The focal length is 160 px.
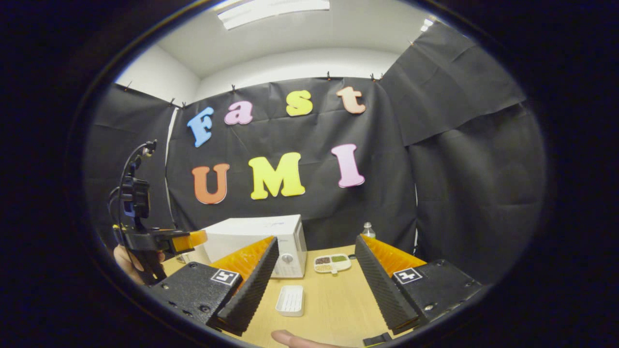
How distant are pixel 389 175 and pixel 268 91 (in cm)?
117.3

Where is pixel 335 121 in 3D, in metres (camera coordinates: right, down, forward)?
(0.166, -0.438, 1.002)

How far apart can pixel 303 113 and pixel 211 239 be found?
1032 millimetres

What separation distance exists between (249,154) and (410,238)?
1310 millimetres

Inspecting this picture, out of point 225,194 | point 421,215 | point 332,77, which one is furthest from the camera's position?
point 332,77

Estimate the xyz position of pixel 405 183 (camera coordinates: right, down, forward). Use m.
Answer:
(0.624, 0.052, 0.895)

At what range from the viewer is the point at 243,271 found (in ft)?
0.264

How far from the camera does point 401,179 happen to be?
0.904 metres

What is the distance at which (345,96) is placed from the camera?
1.034 meters

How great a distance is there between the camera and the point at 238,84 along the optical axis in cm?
107.5

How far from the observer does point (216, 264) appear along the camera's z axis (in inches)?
3.20

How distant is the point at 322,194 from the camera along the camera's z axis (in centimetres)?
94.5

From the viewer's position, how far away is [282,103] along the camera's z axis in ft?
3.425

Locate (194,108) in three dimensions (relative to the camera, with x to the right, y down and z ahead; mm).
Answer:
(-1099, -730, 1007)

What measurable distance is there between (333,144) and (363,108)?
0.419 meters

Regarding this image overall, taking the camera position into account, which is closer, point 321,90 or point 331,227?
point 331,227

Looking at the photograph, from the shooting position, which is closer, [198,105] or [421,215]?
[421,215]

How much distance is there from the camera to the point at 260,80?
3.863 feet

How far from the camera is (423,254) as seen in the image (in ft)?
2.342

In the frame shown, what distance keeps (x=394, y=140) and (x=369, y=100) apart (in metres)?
0.406

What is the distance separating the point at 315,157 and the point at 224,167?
0.636 m

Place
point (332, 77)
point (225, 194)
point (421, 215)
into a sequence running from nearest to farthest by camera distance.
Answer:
point (421, 215) → point (225, 194) → point (332, 77)

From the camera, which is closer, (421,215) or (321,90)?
(421,215)
